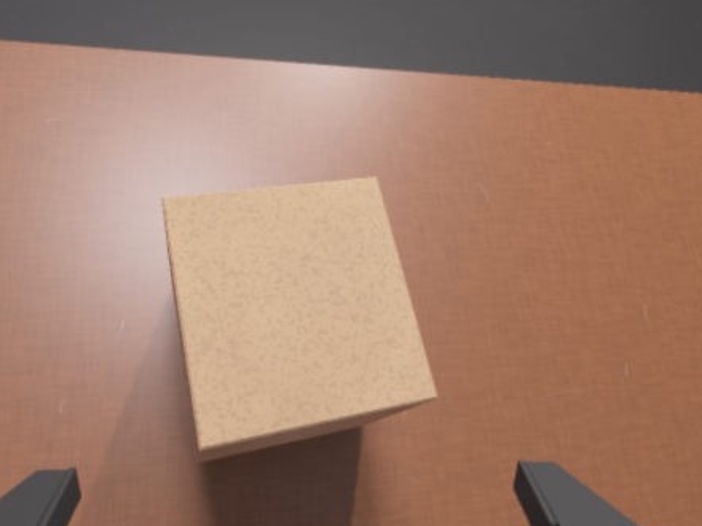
distance pixel (578, 99) to the box at (291, 314): 29.4 centimetres
pixel (599, 201) / pixel (56, 34) distance: 100.1 centimetres
distance pixel (345, 278) to pixel (525, 255): 17.0 centimetres
farther object (the box at (291, 314) | pixel (525, 255)): pixel (525, 255)
pixel (56, 34) distance to camera: 99.7 centimetres
nearer of pixel (382, 152) and pixel (578, 99): pixel (382, 152)
pixel (382, 152) to pixel (339, 155) straight line: 2.6 centimetres
